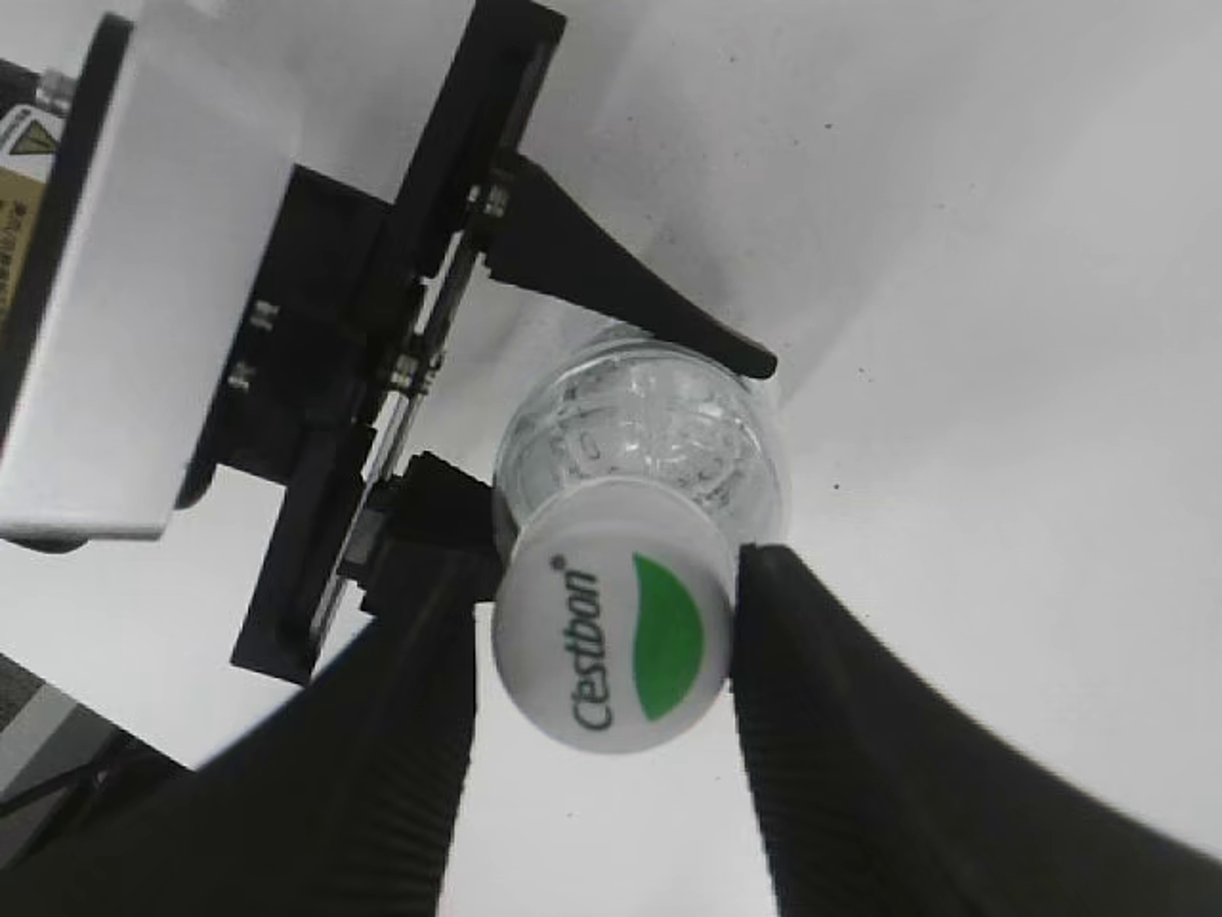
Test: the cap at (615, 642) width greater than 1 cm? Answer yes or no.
Yes
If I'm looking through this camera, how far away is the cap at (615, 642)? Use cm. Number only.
11.3
